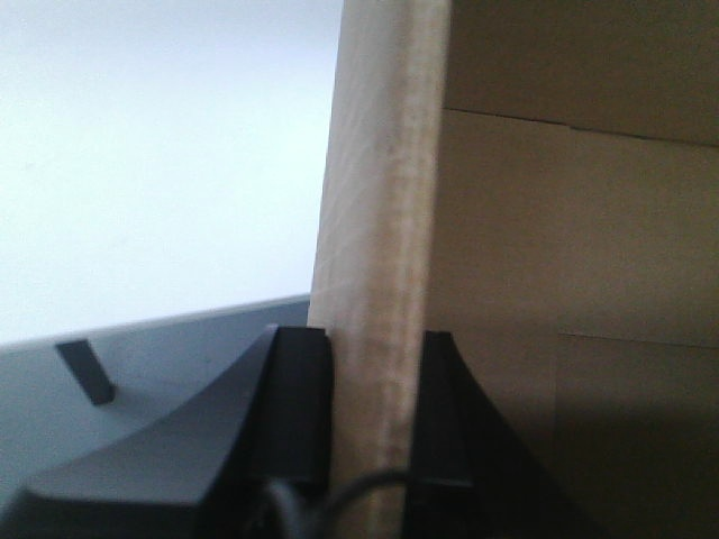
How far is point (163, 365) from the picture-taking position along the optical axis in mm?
1328

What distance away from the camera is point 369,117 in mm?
107

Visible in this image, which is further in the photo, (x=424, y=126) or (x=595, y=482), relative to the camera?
(x=595, y=482)

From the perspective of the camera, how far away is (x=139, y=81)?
53.1 centimetres

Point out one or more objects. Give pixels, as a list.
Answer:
- short dark stub (84, 371)

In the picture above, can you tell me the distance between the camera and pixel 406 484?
7.1cm

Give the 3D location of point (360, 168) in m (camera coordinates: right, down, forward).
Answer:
(0.003, -0.015, 0.107)

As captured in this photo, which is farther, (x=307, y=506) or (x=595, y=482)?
(x=595, y=482)

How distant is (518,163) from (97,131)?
36.9 cm

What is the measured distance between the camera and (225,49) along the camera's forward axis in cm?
56.3

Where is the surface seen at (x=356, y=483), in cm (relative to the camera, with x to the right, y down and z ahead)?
(0.1, 3.1, 7.2)

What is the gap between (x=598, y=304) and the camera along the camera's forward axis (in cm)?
34.4

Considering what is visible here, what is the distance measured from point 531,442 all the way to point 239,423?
0.295m

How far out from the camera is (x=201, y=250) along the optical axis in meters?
0.477

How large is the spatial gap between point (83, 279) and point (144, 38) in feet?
0.834

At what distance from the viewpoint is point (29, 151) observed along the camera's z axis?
487mm

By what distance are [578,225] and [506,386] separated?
0.109 m

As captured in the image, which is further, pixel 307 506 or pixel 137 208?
pixel 137 208
